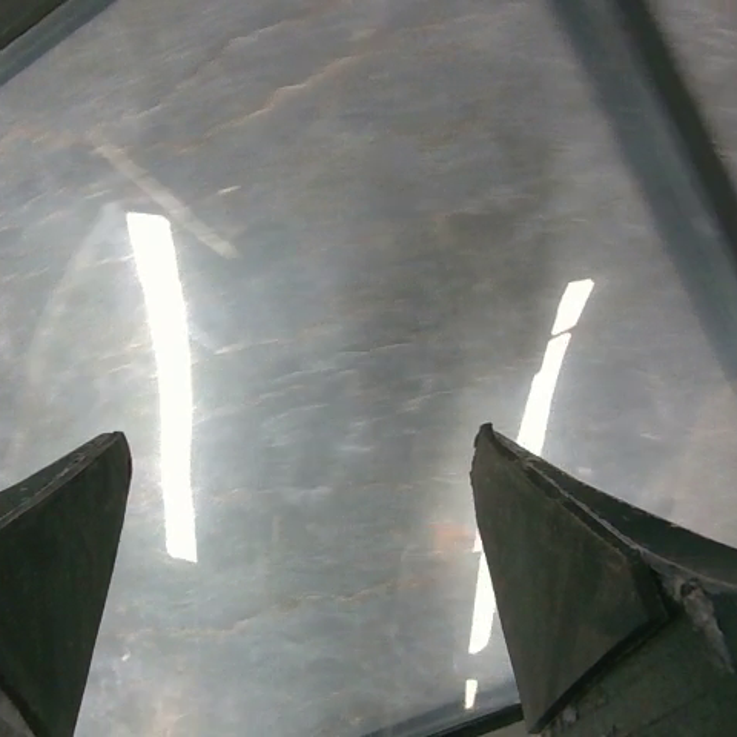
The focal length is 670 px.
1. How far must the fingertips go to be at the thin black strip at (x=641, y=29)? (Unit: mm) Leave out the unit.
176
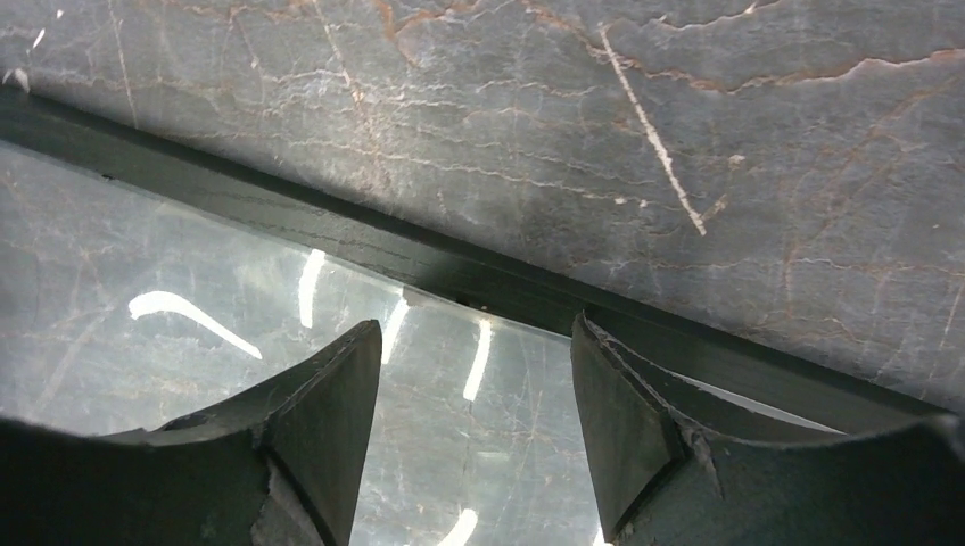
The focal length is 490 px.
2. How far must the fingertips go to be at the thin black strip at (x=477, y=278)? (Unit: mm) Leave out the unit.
23
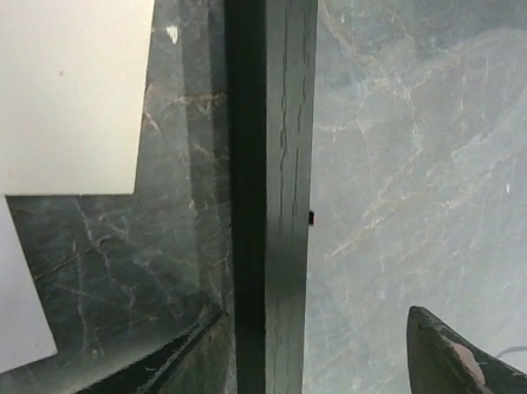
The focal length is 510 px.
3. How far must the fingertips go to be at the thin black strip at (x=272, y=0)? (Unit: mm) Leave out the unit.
84
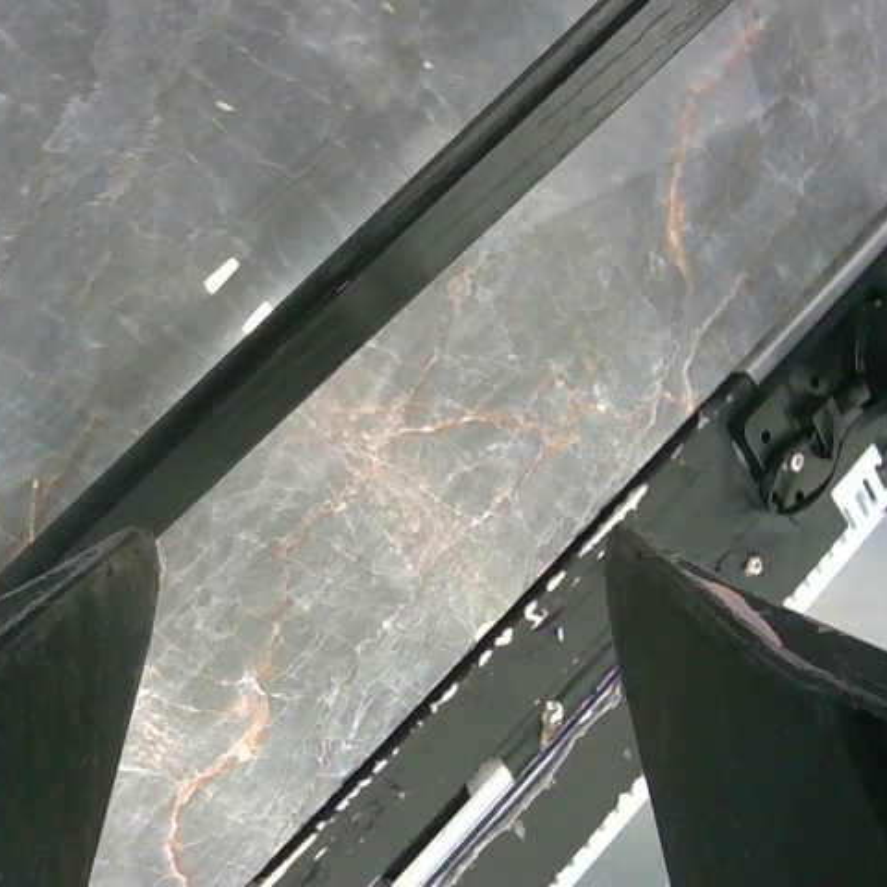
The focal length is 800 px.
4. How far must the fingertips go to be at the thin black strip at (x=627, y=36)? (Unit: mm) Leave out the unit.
281
